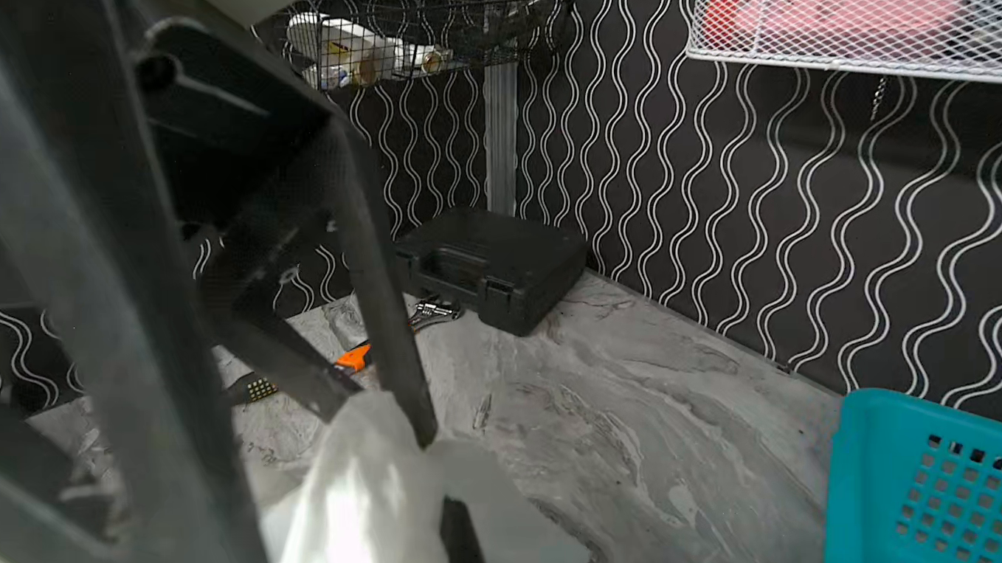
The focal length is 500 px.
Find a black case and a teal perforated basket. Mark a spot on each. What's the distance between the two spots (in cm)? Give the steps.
Black case: at (495, 271), depth ~ 64.2 cm
Teal perforated basket: at (985, 547), depth ~ 34.5 cm
Difference in the image plane ~ 35.6 cm
Depth difference = 64.2 - 34.5 = 29.7 cm
Distance = sqrt(difference in the image plane**2 + depth difference**2) = sqrt(35.6**2 + 29.7**2) = 46.4 cm
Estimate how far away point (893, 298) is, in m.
0.480
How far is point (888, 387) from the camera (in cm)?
50.1
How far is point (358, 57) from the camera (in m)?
0.544
